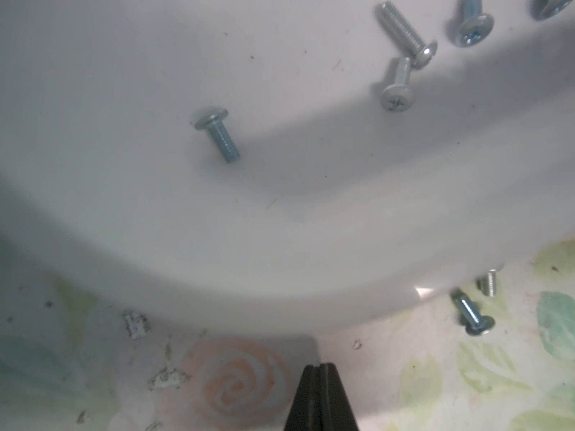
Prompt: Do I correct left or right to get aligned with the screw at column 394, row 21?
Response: right

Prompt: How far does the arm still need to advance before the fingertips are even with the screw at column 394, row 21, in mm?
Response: 49 millimeters

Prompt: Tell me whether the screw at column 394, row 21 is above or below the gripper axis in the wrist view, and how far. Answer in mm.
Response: 112 millimeters up

